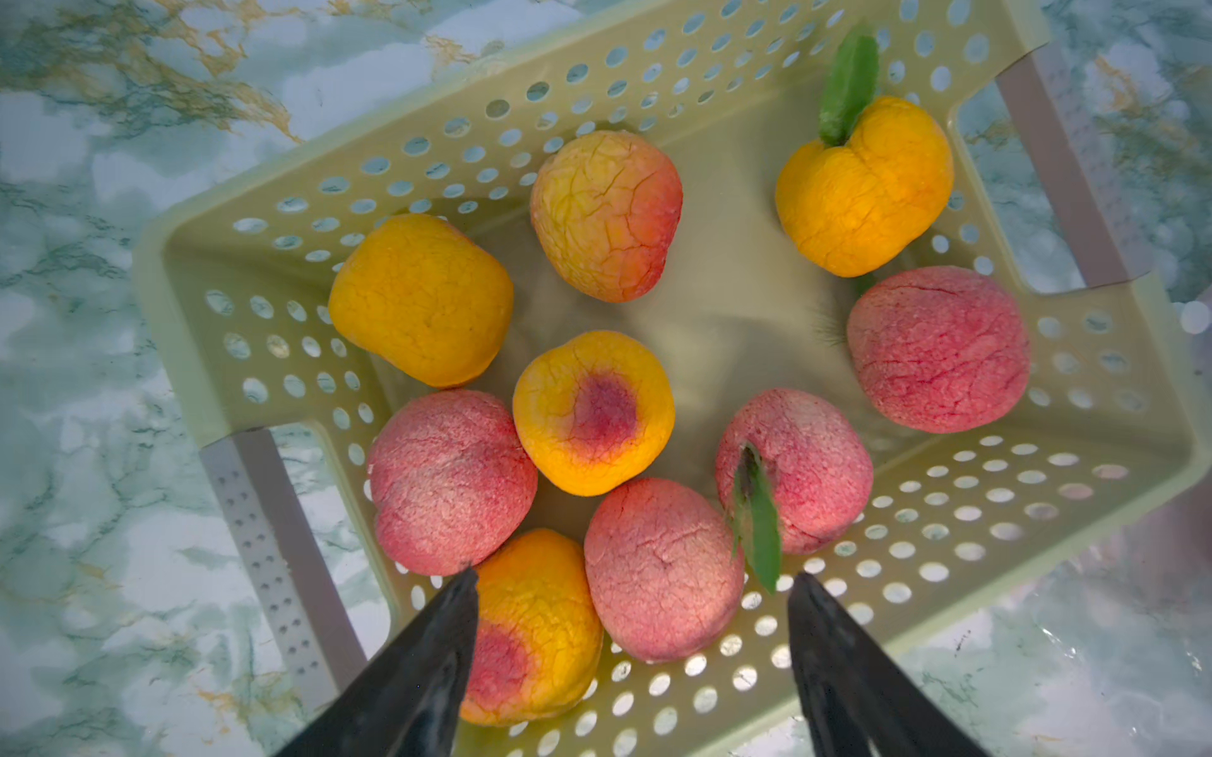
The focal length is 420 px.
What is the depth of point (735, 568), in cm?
16.4
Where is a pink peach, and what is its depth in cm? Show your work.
Position in the image: (654, 610)
Edge pixels: (593, 602), (731, 531)
Apparent size = √((731 − 593)² + (602 − 531)²) = 155 px
Actual size ≈ 6.1 cm
Depth = focal length × actual size ÷ apparent size = 420 × 6.1 ÷ 155 = 16.5 cm
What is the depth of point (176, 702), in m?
0.198
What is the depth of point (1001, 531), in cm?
15.1
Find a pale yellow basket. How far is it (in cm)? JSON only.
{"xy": [184, 342], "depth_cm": 12.6}
